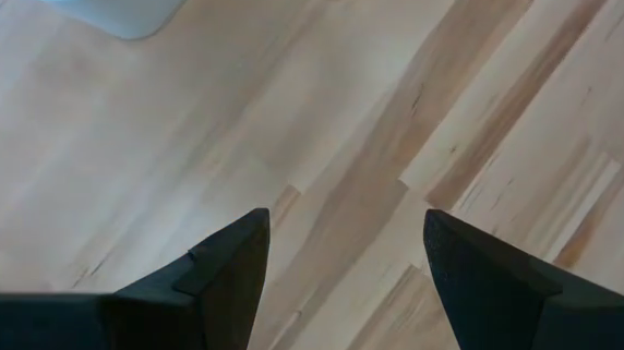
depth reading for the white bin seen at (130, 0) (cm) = 16.6
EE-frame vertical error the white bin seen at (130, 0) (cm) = 7.2 up
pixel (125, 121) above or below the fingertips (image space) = above
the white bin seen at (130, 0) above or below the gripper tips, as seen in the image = above
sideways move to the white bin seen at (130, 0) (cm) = 10.1 left
